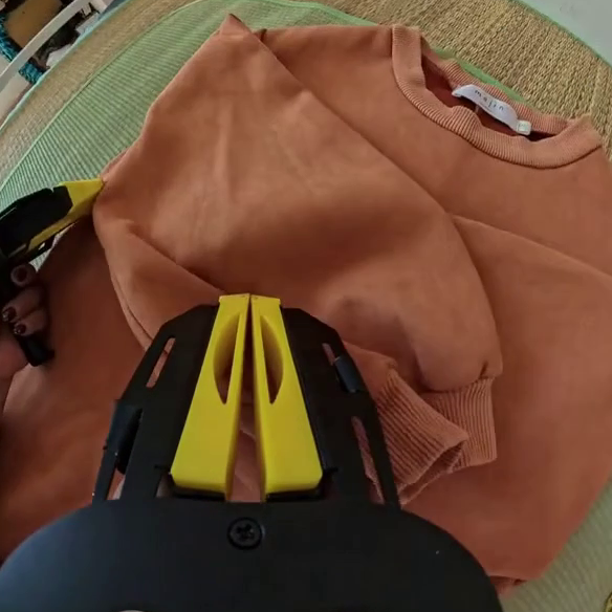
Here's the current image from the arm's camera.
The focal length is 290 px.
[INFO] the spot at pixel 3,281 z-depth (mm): 158
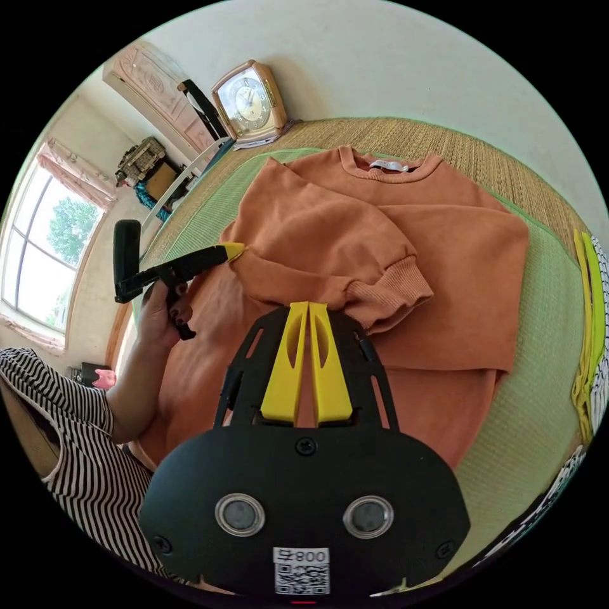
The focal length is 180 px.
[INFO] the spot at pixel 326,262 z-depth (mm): 230
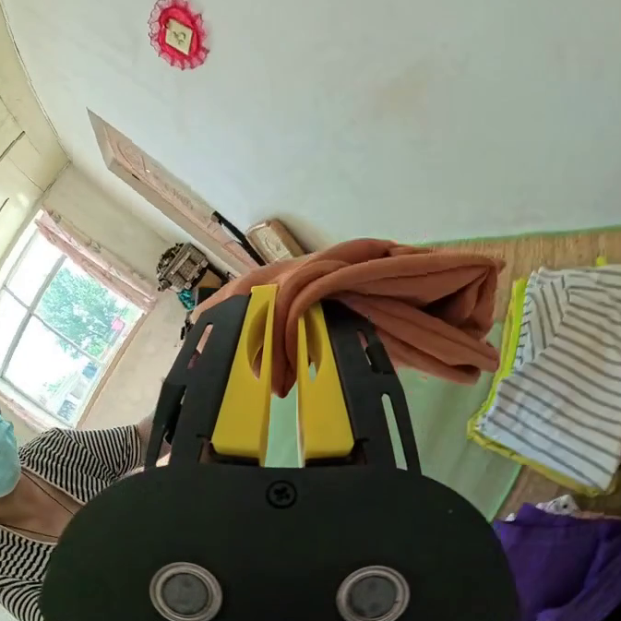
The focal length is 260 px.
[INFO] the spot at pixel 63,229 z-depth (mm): 2153
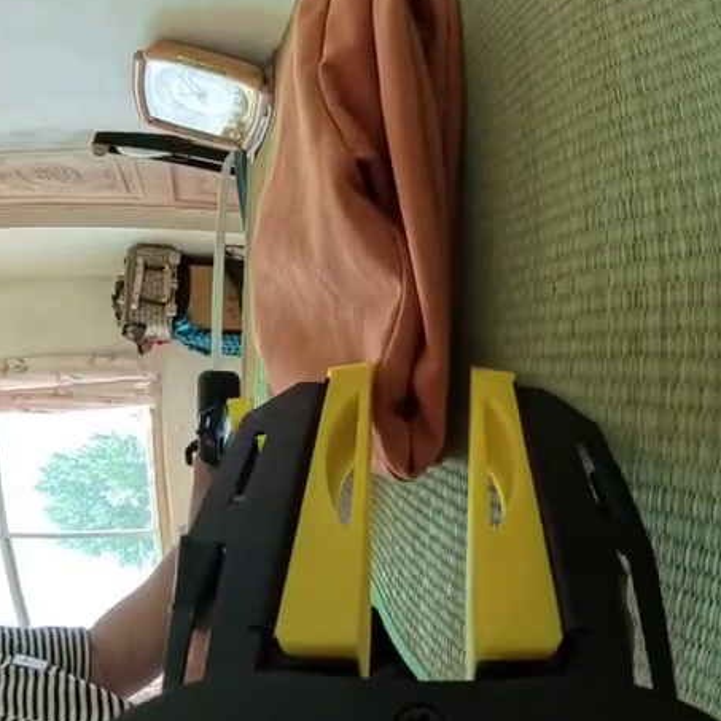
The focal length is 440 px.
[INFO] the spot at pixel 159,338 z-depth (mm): 2721
